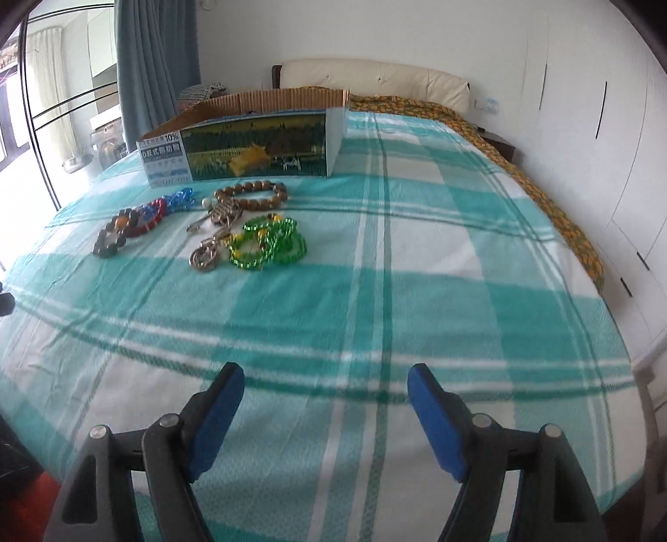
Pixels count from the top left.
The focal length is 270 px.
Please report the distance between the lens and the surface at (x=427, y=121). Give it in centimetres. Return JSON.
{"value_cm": 65.0}
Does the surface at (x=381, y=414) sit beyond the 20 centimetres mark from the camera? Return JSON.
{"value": false}
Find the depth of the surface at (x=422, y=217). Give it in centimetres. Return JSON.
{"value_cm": 25.0}
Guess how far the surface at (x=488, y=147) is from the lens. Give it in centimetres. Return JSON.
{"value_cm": 151.3}
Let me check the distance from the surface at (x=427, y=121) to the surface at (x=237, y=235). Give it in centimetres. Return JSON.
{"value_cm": 68.9}
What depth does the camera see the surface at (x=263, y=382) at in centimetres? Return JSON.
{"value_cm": 12.9}
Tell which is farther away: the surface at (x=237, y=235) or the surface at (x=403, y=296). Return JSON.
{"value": "surface at (x=237, y=235)"}
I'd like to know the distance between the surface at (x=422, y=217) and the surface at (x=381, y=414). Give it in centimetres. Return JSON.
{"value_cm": 19.1}
